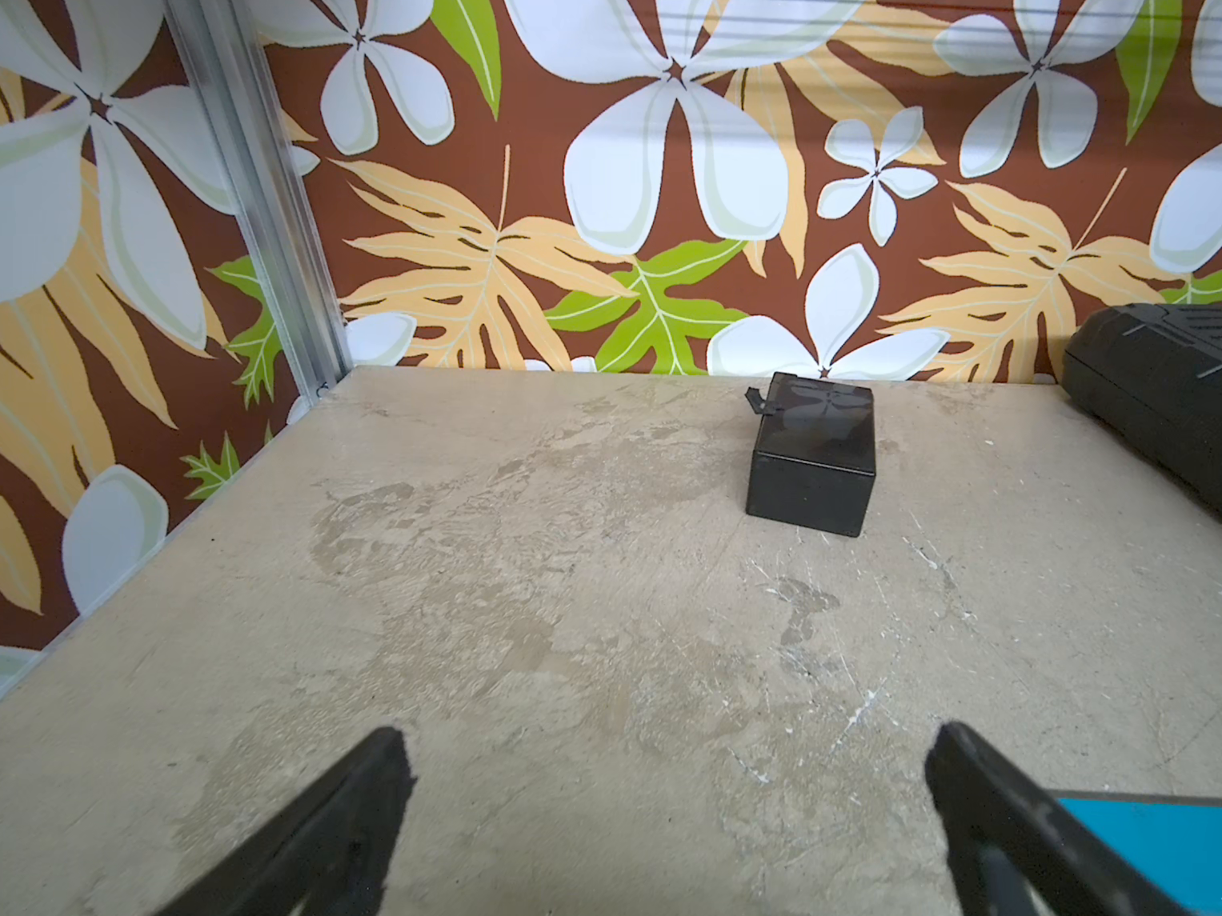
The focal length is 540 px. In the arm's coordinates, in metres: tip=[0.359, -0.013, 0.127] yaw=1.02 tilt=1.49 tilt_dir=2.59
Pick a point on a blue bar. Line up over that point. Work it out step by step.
Blue bar: at (1211, 862)
Where the gripper would land: below the picture
Offset right in the picture: about 0.180 m
Offset up in the picture: about 0.031 m
Picture right, in the arm's axes = (cos(yaw), sin(yaw)) = (cos(1.02), sin(1.02)) = (0.523, 0.852)
Picture up, in the arm's axes = (-sin(yaw), cos(yaw)) = (-0.852, 0.523)
Move = offset right * picture right + offset up * picture up = 0.180 * (0.523, 0.852) + 0.031 * (-0.852, 0.523) = (0.068, 0.170) m
Goal = tip + move = (0.359, -0.013) + (0.068, 0.170) = (0.427, 0.157) m
Length of the move = sqrt(0.068^2 + 0.170^2) = 0.183 m
Lined up before moving (within 0.02 m)? 0.183 >= 0.02, so no
